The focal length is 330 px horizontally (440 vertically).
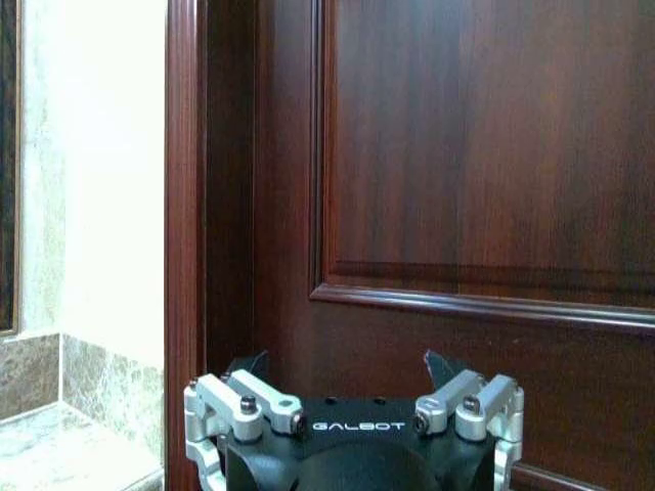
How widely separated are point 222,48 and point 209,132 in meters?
0.110

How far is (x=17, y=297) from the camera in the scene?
0.665 m

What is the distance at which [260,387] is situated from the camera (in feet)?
0.486

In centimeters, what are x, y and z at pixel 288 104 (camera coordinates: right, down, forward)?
(-7.3, -18.1, 55.9)

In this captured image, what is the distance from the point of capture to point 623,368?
1.101 ft

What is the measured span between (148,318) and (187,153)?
238 mm

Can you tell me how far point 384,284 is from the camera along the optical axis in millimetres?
471

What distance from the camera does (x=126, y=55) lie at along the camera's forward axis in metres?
0.650

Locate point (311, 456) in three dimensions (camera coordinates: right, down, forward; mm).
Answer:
(-7, 56, 121)

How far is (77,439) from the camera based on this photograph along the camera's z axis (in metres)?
0.592

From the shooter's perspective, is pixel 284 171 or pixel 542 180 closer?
pixel 542 180

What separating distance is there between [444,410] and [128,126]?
70.1cm

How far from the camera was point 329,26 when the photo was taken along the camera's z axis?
20.54 inches

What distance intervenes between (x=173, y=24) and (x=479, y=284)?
0.529 meters

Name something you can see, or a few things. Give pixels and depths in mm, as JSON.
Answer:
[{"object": "dark wooden door", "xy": [481, 165], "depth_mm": 406}]

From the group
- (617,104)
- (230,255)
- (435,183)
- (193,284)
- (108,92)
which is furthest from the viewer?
(108,92)

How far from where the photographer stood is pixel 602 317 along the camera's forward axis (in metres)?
0.344

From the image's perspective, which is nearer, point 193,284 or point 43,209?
point 193,284
